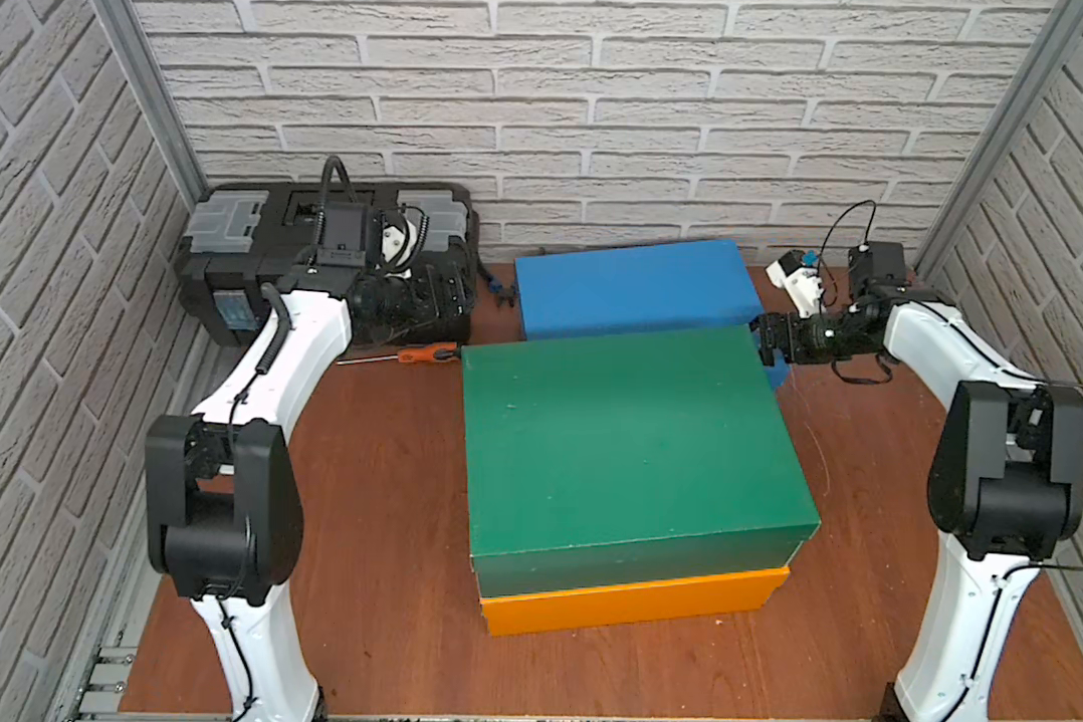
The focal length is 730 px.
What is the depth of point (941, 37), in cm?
95.9
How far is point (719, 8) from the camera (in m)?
0.928
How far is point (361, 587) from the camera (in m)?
0.891
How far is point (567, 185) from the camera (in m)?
1.150
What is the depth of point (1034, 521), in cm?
56.8
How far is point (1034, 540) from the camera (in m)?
0.574
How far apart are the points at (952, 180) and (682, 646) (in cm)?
82.8
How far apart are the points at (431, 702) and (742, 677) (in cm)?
35.2
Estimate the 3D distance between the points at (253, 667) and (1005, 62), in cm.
114.4
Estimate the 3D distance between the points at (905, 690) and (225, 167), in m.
1.104
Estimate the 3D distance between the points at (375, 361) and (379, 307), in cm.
36.2
